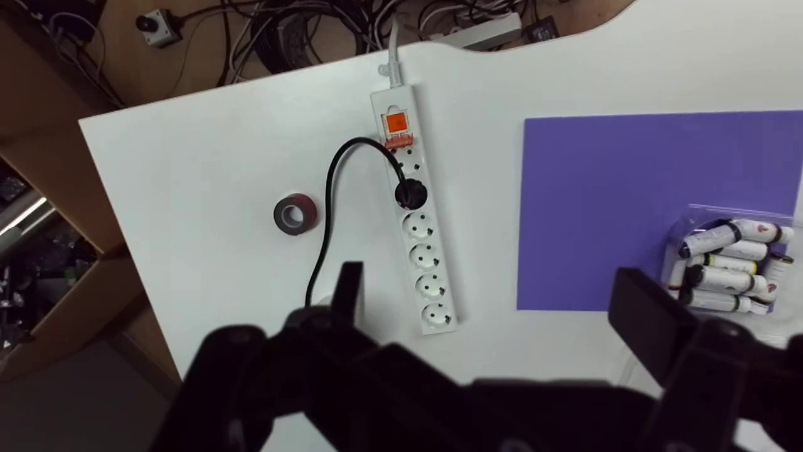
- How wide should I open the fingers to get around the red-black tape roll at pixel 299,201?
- Roughly 5.6 cm.
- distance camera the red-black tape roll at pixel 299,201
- Roughly 59.3 cm.
